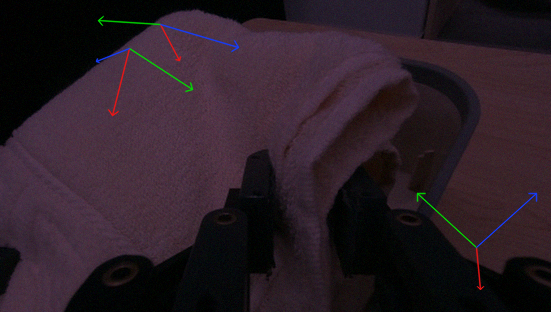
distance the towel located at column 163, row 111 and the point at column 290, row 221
About 3.7 inches.
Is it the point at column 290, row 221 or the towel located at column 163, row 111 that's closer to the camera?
It's the point at column 290, row 221.
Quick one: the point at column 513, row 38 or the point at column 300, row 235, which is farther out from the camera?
The point at column 513, row 38 is the more distant one.
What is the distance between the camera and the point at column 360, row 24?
51.0 inches, roughly.
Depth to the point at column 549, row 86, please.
The camera is 9.4 inches from the point at column 549, row 86.
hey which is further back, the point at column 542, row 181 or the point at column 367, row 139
That would be the point at column 542, row 181.
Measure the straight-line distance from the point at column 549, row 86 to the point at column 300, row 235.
It comes to 11.3 inches.
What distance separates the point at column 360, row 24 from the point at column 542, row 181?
My estimate is 50.8 inches.
